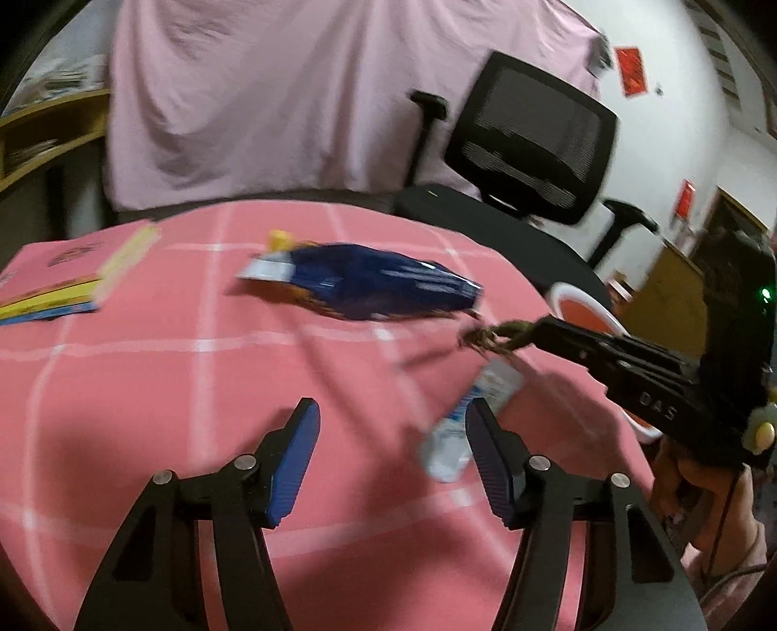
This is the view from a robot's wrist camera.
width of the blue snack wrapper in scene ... 1.8 inches
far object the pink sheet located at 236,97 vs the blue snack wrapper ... the pink sheet
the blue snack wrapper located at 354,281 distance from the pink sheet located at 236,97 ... 34.9 inches
